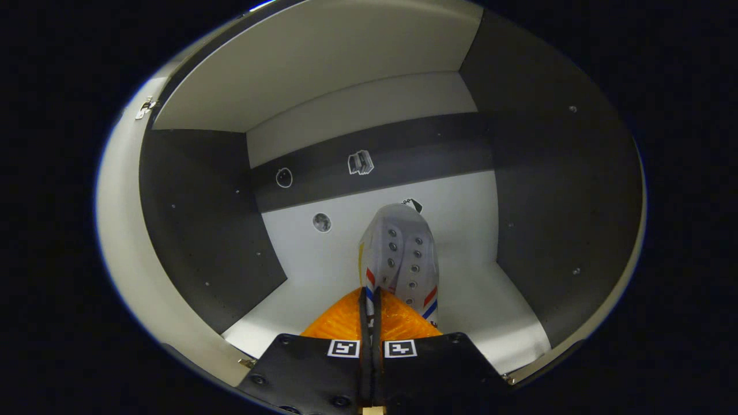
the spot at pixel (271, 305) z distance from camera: 28.8 centimetres
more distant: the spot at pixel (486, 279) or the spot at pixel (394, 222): The spot at pixel (486, 279)
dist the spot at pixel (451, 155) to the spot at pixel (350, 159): 16.3 centimetres
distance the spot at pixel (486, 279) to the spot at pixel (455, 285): 5.8 centimetres
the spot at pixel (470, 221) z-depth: 27.6 centimetres
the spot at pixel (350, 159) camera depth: 28.8 centimetres
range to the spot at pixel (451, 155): 25.4 centimetres
